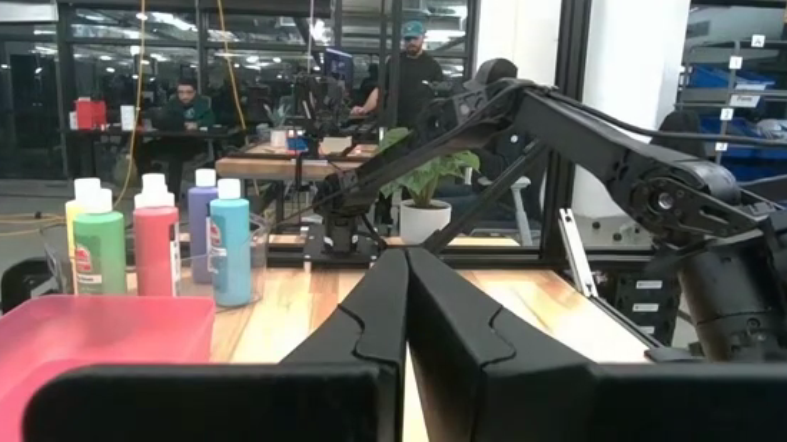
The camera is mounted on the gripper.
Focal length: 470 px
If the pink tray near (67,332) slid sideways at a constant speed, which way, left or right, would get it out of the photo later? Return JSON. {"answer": "right"}
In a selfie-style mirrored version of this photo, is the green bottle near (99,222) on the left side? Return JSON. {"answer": "no"}
